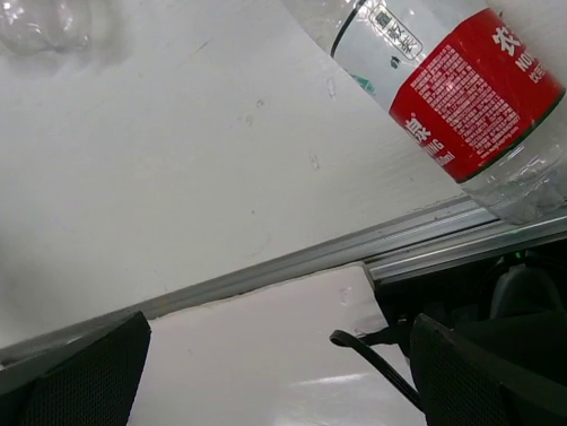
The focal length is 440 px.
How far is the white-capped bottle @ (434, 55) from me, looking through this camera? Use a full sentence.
From the lens, the white-capped bottle @ (434, 55) is about 18.6 cm away.
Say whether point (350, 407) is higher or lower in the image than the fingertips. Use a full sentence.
In the image, point (350, 407) appears lower than the fingertips.
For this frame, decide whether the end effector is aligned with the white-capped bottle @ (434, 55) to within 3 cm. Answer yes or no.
no
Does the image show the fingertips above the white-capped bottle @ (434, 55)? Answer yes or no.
No.
